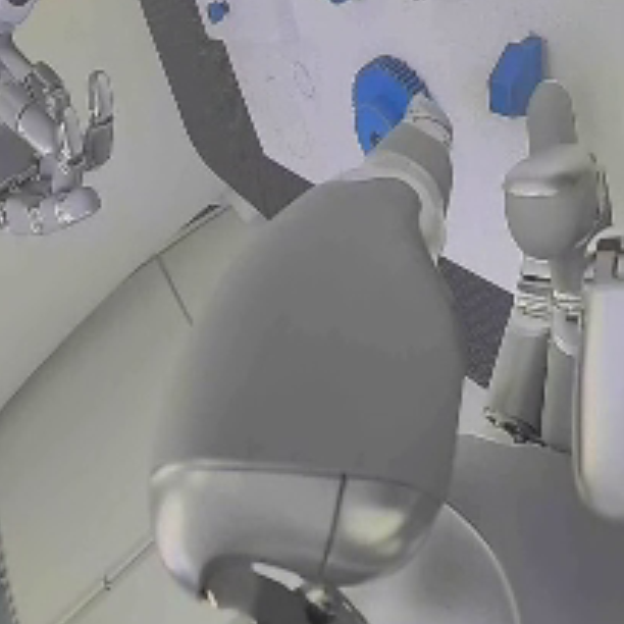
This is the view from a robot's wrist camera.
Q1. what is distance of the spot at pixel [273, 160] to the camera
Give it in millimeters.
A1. 410 mm.

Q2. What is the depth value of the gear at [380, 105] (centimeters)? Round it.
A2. 18 cm.

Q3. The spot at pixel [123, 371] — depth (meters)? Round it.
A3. 1.11 m.

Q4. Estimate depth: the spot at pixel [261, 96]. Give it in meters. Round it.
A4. 0.35 m.

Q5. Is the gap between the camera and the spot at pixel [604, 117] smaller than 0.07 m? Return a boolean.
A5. False

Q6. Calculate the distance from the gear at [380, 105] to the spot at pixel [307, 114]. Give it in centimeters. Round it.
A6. 12 cm.

